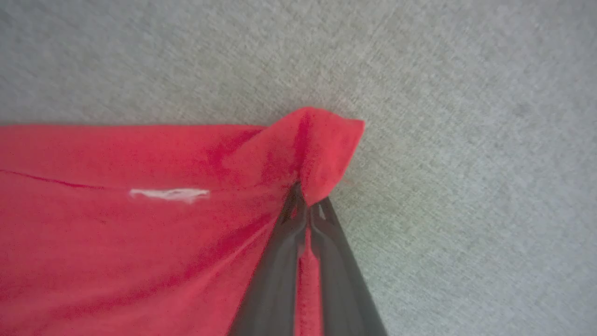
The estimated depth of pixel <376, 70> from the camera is 8 centimetres.
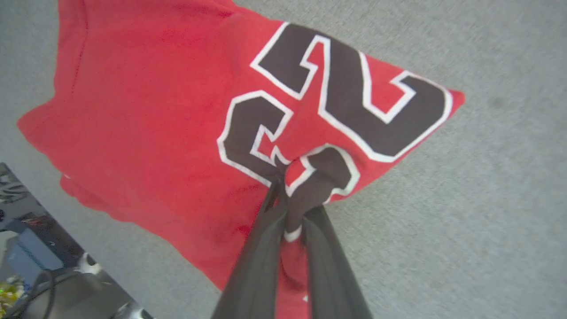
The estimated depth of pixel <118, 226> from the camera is 16 centimetres.
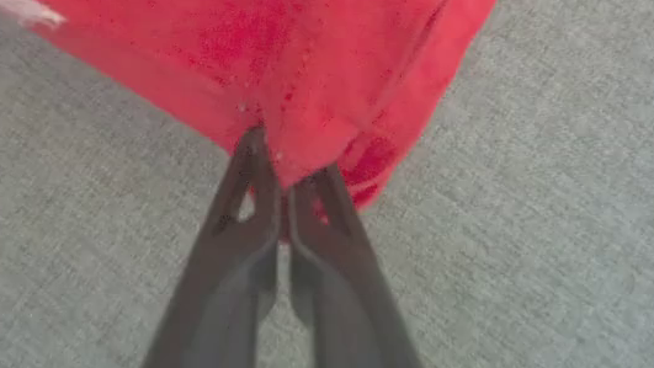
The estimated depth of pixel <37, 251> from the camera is 15 centimetres.
